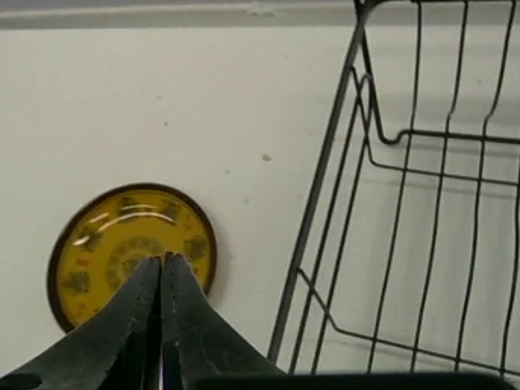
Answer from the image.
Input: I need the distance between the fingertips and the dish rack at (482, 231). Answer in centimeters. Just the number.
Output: 36.0
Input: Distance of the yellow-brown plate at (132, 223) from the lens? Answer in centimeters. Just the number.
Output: 52.5
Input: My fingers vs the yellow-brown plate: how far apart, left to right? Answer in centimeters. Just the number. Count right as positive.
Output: -3.9
